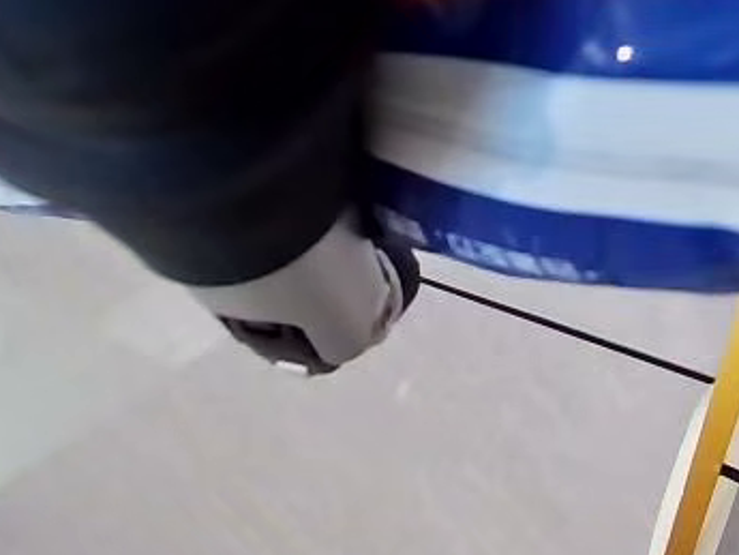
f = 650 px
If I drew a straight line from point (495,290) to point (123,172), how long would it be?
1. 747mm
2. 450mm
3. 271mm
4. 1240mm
2.
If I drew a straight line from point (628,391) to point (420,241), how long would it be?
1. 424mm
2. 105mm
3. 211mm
1.
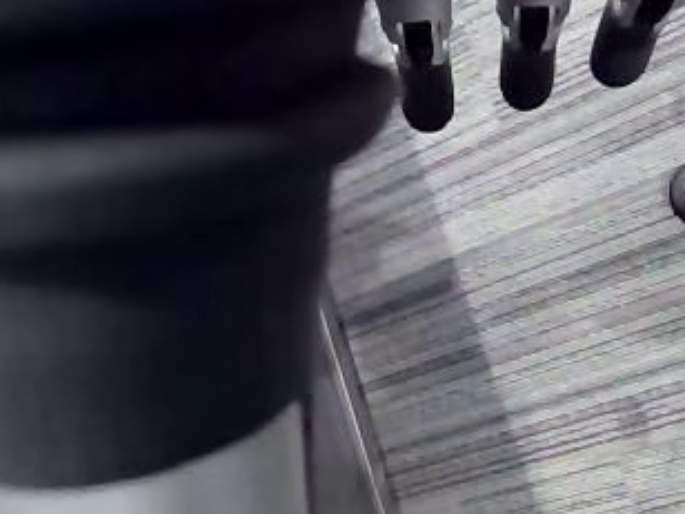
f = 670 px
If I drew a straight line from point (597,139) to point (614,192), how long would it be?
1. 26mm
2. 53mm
2.
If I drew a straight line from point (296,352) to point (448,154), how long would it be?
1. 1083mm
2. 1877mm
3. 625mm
3.
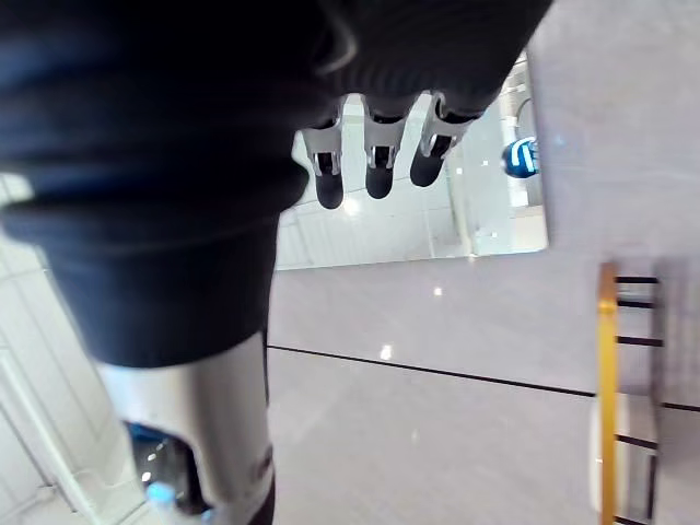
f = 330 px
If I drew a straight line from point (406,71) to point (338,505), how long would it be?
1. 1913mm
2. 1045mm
2.
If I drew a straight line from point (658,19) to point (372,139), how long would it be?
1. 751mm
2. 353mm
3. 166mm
2.
